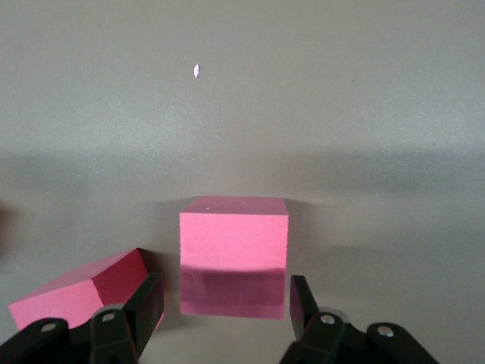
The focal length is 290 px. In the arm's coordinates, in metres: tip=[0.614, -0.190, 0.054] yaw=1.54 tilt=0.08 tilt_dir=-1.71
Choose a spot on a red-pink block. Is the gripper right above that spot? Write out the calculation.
Red-pink block: at (104, 282)
Spot straight below the gripper: (226, 295)
Gap right in the picture ~ -0.077 m
Gap up in the picture ~ 0.002 m
Picture right, in the arm's axes = (cos(yaw), sin(yaw)) = (cos(1.54), sin(1.54)) = (0.031, 1.000)
Picture up, in the arm's axes = (-sin(yaw), cos(yaw)) = (-1.000, 0.031)
Move = gap right * picture right + gap up * picture up = -0.077 * (0.031, 1.000) + 0.002 * (-1.000, 0.031) = (-0.004, -0.077) m
Target = tip + move = (0.614, -0.190) + (-0.004, -0.077) = (0.610, -0.267) m
Distance to move = sqrt((-0.004)**2 + (-0.077)**2) = 0.077 m
Lined up (within 0.02 m)? 0.077 >= 0.02, so no
